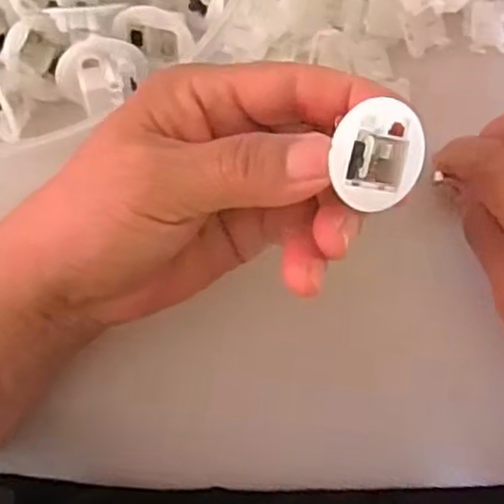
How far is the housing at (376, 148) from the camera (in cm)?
21.6
